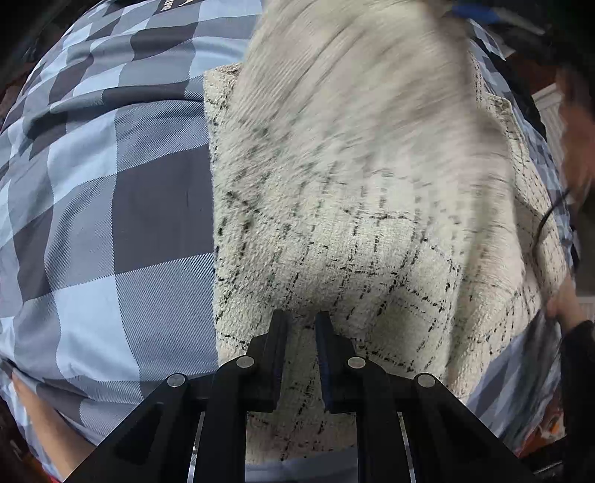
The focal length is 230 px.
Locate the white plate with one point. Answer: white plate not visible
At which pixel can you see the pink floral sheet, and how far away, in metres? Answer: not visible
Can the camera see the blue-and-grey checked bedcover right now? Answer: yes
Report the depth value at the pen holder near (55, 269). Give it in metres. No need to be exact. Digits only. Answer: no pen holder in this image
